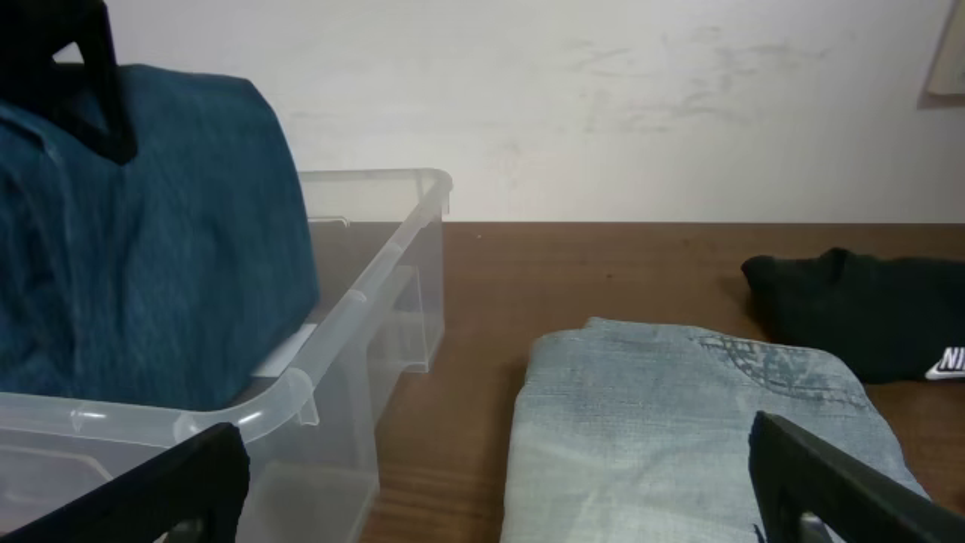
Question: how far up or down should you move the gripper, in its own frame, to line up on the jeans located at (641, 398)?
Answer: For the arm to point straight at the jeans located at (641, 398), its up/down shift in the gripper's own frame is 10.7 centimetres down.

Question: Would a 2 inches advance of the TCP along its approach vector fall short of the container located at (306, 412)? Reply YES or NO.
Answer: YES

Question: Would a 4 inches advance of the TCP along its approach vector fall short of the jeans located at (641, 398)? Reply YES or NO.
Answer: YES

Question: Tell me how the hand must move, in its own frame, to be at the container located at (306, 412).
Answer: It's 6.9 centimetres left, 6.2 centimetres down and 8.1 centimetres forward in the gripper's frame.

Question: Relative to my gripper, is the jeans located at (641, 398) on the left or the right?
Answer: That's right.

